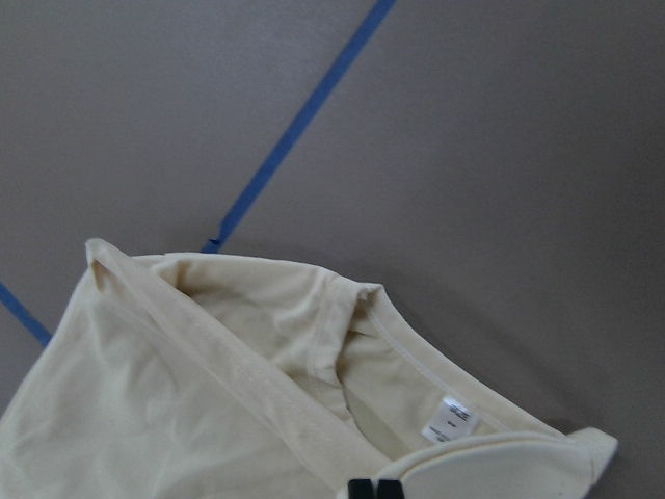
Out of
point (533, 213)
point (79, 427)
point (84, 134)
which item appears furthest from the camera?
point (84, 134)

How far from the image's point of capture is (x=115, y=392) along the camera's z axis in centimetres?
30.4

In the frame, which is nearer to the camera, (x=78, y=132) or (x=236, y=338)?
(x=236, y=338)

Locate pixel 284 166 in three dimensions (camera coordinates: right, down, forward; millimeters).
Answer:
(-31, -50, 296)

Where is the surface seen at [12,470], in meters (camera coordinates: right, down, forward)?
(-0.216, 0.150, 0.321)

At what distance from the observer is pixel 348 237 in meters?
0.28

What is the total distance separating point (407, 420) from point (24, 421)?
0.26 m

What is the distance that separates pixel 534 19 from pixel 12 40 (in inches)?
14.68

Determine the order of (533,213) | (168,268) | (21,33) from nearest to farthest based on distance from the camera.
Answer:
(533,213) → (168,268) → (21,33)

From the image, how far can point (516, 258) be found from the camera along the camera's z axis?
256 mm

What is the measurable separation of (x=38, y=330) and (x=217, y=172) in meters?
0.17

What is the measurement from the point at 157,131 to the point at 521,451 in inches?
11.17

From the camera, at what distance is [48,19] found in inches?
14.13

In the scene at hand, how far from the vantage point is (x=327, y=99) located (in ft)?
0.96

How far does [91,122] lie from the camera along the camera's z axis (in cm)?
33.8

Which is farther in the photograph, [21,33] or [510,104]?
[21,33]

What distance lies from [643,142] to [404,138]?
0.403 ft

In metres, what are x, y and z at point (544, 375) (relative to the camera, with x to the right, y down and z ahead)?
(0.109, 0.066, 0.247)

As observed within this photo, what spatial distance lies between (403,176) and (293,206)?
68 millimetres

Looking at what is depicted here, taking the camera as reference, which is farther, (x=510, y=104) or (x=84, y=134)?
(x=84, y=134)

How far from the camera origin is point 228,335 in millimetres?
272

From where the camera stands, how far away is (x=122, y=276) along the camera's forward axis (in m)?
0.28

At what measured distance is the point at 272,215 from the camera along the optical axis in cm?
29.5
